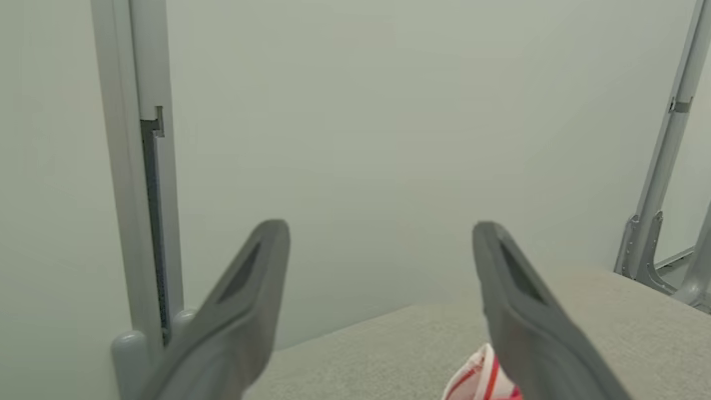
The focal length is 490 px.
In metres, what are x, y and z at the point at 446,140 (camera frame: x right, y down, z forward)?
(0.141, -0.092, 0.750)

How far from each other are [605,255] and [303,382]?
959mm

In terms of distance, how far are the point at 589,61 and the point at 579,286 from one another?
520 mm

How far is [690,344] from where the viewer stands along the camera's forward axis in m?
0.408

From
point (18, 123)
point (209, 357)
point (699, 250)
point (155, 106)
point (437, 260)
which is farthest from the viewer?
point (699, 250)

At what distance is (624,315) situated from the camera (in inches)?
17.60

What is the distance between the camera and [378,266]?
773 millimetres

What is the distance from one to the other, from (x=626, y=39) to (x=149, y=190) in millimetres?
852

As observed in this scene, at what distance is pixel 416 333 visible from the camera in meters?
0.410

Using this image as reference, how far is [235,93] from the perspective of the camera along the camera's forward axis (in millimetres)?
575

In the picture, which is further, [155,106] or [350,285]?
[350,285]

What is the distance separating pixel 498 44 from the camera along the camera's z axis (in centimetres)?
73.5

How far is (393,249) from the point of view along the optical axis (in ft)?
2.542

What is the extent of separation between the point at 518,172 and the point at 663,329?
0.454 metres

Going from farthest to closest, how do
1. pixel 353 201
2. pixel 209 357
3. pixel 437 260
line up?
pixel 437 260 → pixel 353 201 → pixel 209 357

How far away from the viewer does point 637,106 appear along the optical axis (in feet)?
3.148

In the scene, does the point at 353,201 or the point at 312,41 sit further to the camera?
the point at 353,201

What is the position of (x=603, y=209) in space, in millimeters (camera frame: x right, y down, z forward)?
(537, 21, 1020)

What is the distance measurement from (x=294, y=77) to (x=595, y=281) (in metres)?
0.419

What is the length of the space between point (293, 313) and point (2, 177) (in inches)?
15.19

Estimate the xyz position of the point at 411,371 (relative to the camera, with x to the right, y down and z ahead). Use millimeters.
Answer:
(42, 128, 361)

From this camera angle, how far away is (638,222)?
108.2 centimetres
